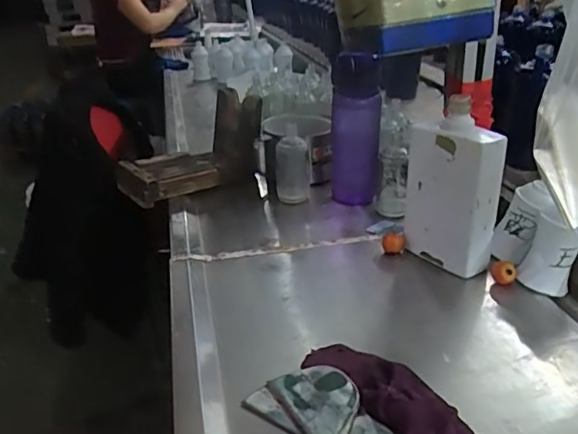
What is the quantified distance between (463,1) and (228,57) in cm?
122.5

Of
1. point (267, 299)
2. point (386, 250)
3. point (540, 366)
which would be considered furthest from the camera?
point (386, 250)

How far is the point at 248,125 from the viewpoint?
38.05 inches

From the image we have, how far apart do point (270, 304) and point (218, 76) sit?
1.257 m

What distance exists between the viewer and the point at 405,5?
57.5 cm

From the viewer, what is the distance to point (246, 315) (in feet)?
1.961

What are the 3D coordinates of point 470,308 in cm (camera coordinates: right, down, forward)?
(20.5, 10.3, 61.0)

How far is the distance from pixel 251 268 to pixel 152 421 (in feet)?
2.056

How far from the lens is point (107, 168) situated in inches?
49.11

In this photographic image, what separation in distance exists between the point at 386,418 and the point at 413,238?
29.7cm

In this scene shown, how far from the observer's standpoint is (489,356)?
529mm

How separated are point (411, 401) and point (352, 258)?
0.291 meters

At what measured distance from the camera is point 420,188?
0.668 meters

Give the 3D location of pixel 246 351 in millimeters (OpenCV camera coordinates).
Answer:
(-43, 135, 542)

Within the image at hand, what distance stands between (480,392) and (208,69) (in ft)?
4.874

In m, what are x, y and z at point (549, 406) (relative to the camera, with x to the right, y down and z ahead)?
(0.228, 0.166, 0.472)

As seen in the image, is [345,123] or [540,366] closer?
[540,366]

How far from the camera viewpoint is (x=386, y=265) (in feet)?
2.306

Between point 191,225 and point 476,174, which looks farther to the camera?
point 191,225

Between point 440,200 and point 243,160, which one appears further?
point 243,160

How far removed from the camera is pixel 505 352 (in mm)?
534

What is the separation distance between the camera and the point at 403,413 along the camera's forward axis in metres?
0.437

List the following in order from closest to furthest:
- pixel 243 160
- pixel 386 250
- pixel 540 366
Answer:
pixel 540 366
pixel 386 250
pixel 243 160
